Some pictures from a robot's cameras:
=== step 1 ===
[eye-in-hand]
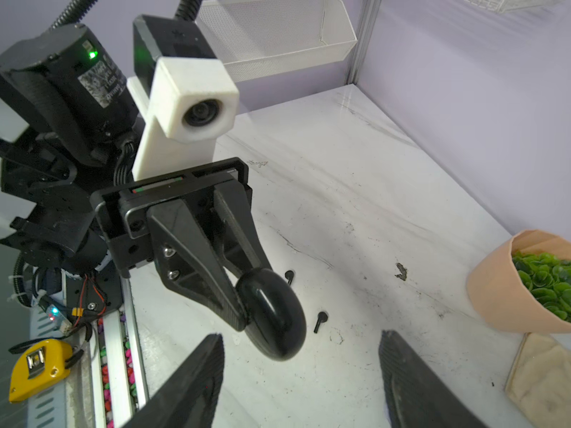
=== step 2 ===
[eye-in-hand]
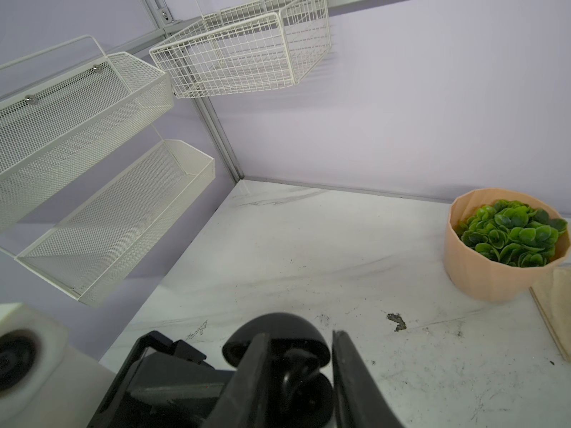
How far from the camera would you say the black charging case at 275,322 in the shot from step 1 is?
Approximately 12.1 cm.

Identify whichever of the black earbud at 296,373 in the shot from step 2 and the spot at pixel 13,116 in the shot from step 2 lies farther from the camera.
The spot at pixel 13,116 in the shot from step 2 is the more distant one.

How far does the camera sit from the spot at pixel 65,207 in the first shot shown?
About 22.6 cm.

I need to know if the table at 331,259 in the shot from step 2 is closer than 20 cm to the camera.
no

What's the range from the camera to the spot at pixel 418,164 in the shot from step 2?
The spot at pixel 418,164 in the shot from step 2 sits about 51.2 cm away.

